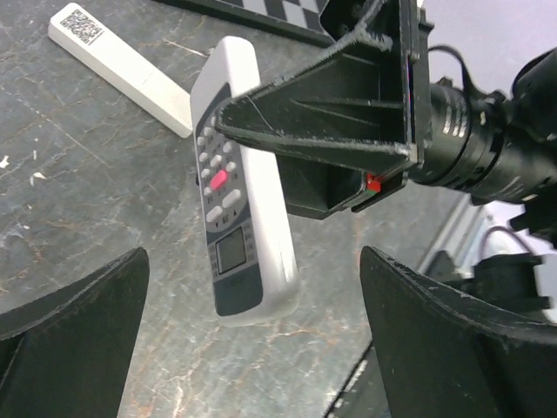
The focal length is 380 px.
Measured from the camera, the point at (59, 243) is 27.5cm away.
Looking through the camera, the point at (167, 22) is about 40.3cm away.
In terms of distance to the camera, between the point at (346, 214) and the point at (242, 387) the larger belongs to the point at (346, 214).
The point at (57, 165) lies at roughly 29.0cm from the camera.
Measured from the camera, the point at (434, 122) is 19.8cm away.
